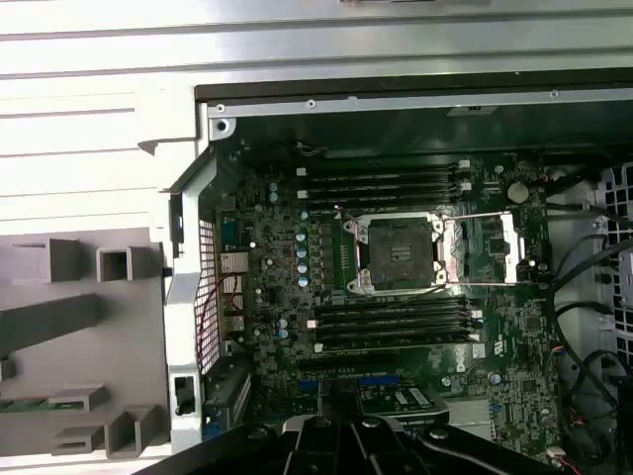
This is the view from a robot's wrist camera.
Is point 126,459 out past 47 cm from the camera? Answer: No
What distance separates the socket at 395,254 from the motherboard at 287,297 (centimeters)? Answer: approx 10.7 cm
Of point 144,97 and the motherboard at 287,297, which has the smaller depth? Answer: Point 144,97.
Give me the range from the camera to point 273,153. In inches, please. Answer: Around 13.1 in.
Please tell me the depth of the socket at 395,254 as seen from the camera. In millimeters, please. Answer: About 363 mm.
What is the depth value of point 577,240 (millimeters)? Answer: 384 mm from the camera.
